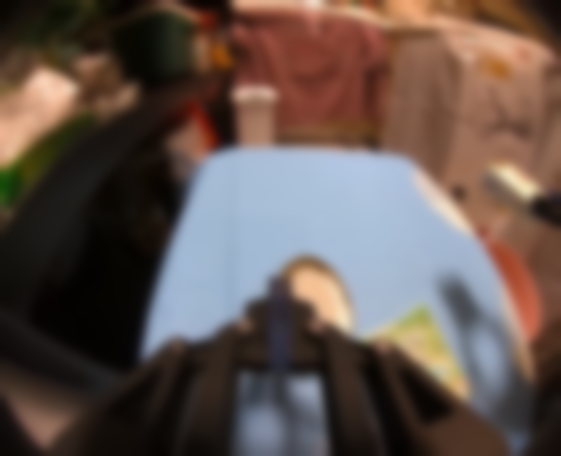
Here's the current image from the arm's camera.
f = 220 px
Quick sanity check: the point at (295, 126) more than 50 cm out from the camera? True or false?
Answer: true
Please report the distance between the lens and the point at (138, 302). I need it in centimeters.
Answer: 27.3 cm
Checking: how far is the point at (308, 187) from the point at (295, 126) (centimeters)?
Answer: 87.7 cm
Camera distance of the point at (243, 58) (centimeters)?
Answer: 78.4 cm
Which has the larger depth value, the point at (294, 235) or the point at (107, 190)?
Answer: the point at (107, 190)
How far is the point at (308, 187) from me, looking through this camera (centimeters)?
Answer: 31.9 cm
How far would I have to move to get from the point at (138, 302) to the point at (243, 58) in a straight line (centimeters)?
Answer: 106.1 cm
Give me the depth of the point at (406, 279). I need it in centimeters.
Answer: 20.9 cm
